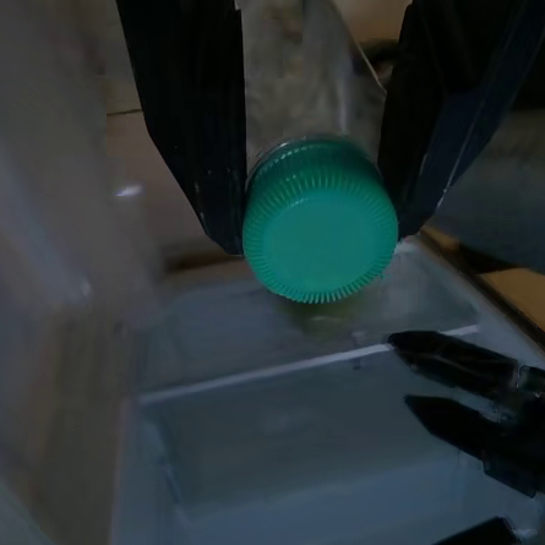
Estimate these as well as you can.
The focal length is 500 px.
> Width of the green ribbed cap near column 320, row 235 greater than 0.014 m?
yes
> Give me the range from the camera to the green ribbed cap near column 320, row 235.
~0.088 m
